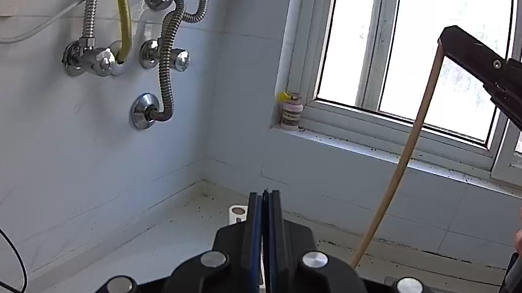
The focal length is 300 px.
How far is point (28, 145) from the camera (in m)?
0.29
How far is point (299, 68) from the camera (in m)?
0.66
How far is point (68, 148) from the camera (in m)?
0.36
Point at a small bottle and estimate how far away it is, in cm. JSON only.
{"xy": [293, 106], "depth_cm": 63.6}
